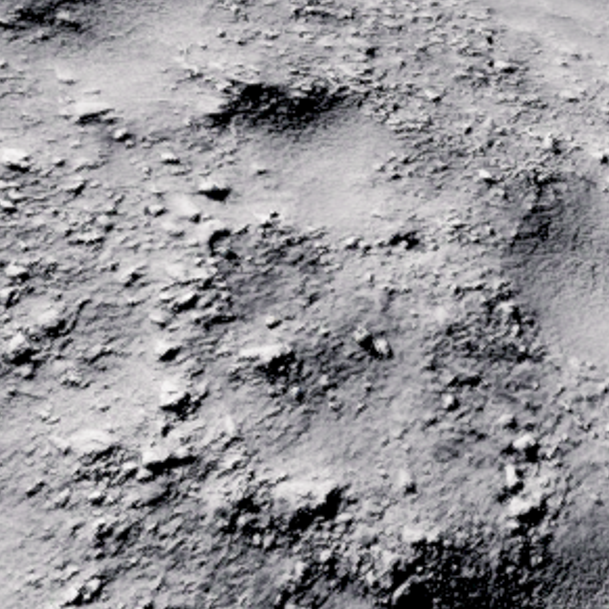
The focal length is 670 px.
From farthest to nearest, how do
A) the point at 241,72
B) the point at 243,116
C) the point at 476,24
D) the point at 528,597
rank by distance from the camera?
the point at 476,24 → the point at 241,72 → the point at 243,116 → the point at 528,597

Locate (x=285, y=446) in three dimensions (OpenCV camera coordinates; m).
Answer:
(-0.06, 0.38, 1.77)

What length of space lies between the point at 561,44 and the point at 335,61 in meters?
1.60

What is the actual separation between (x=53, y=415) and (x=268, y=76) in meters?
1.76

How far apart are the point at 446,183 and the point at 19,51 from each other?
5.61 feet

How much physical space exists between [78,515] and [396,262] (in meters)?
1.34

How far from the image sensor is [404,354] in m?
2.10

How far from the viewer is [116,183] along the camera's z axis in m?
2.16

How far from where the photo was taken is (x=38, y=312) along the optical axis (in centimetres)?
178

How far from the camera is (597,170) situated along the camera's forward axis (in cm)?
313

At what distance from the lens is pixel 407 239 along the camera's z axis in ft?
8.00

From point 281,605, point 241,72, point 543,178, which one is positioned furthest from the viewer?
point 543,178

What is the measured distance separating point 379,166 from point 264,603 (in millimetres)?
1717

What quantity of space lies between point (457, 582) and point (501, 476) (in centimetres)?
36

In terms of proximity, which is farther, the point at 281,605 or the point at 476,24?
the point at 476,24

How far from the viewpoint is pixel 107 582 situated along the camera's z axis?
4.70 feet

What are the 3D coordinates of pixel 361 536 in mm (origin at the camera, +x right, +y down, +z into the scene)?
(134, 578, 1687)

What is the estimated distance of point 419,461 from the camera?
188 cm

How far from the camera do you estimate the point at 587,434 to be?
213 centimetres

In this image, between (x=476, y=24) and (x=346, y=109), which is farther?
(x=476, y=24)

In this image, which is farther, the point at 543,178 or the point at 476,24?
the point at 476,24

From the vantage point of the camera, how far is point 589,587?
5.93ft

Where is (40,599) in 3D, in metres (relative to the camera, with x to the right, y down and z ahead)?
(-0.56, 0.62, 1.37)
